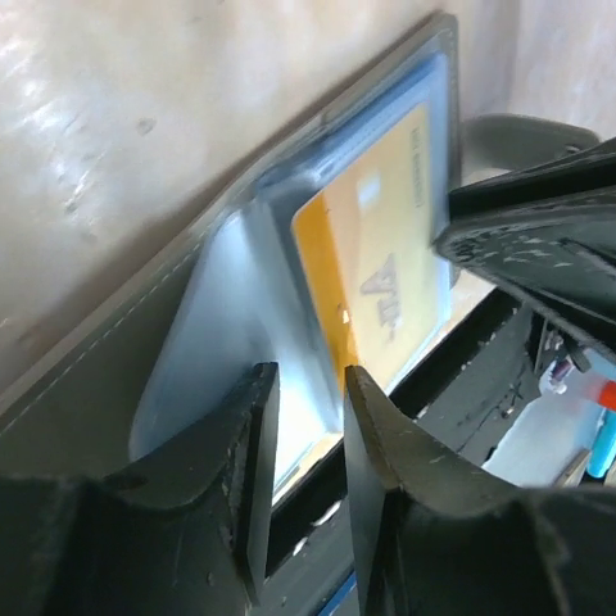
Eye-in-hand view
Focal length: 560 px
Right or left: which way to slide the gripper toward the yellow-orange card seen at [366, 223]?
right
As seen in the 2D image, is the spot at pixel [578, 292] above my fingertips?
Yep.
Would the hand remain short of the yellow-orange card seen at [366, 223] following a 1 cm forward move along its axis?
Yep.
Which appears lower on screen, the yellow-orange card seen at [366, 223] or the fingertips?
The fingertips.
